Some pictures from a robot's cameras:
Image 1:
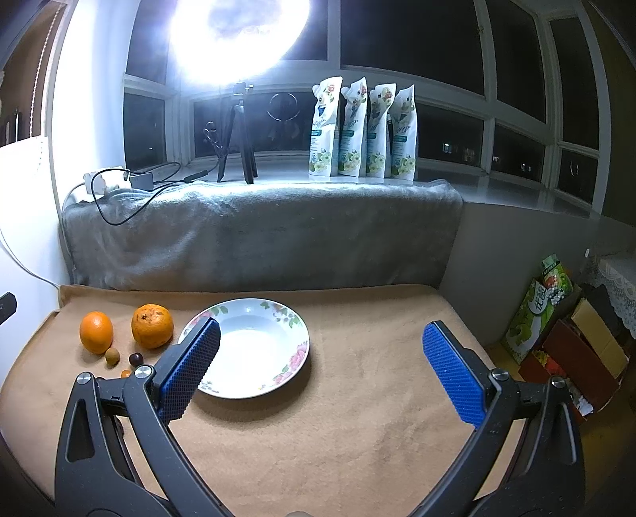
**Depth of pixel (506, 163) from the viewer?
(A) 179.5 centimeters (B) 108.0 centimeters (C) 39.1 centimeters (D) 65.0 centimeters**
(B)

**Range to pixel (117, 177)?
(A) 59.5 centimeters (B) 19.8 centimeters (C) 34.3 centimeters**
(C)

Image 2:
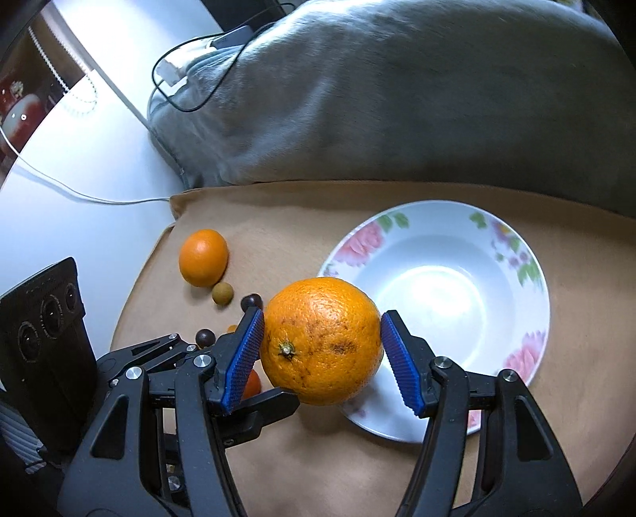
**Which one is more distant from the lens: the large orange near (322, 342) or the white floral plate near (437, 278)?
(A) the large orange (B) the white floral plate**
(B)

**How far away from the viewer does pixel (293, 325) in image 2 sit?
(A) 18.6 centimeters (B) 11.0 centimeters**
(B)

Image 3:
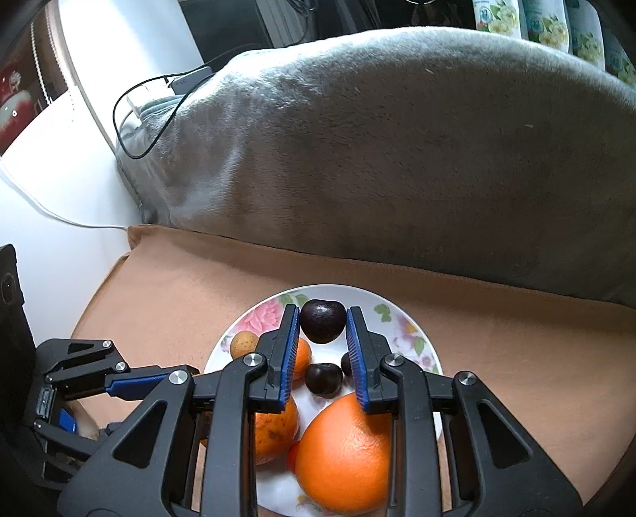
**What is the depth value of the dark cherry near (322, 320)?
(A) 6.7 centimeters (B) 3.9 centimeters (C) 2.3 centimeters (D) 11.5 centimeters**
(D)

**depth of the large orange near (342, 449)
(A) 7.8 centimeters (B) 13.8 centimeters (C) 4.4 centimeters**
(A)

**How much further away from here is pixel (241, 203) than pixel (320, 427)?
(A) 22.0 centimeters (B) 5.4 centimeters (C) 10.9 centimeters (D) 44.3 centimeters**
(C)

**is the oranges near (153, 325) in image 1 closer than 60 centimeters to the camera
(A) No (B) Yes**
(B)

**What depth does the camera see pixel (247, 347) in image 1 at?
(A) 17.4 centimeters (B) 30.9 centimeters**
(B)

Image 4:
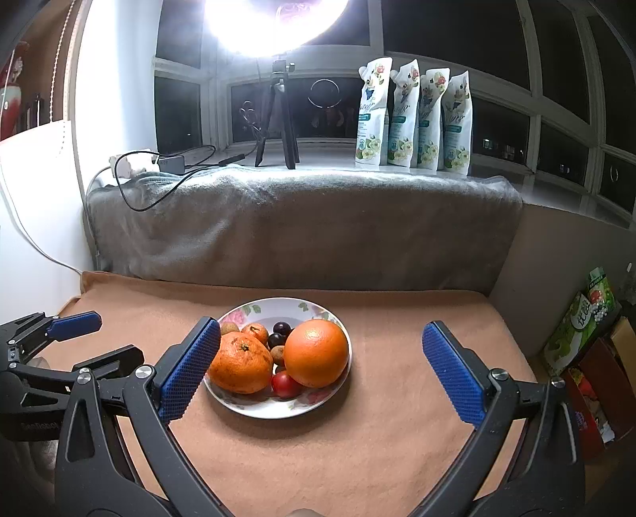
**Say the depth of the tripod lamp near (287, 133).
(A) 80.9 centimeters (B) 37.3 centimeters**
(B)

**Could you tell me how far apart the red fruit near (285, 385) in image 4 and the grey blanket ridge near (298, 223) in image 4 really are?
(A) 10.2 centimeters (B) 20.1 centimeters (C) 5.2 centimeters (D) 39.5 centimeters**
(B)

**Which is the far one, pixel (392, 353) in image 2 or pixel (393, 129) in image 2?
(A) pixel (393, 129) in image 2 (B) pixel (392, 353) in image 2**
(A)

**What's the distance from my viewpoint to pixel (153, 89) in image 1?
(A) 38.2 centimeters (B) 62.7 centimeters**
(B)

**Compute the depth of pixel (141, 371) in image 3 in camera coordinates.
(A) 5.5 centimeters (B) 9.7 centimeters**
(B)

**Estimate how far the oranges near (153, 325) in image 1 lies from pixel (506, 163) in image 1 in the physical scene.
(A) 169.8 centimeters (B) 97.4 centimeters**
(A)

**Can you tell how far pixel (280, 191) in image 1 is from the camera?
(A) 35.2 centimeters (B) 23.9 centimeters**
(A)

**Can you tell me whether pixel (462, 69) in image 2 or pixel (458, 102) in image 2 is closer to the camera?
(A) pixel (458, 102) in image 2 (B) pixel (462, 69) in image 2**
(B)

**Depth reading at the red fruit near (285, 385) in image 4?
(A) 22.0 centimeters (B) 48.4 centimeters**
(A)

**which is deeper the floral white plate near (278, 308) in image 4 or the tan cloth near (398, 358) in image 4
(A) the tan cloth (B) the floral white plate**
(B)

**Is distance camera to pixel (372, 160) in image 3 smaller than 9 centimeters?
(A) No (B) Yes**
(A)

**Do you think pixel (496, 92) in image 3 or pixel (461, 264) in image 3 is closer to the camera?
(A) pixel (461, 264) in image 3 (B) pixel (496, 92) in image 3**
(B)

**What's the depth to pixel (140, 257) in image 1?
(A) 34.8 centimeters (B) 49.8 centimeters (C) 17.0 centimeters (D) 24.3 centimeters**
(A)

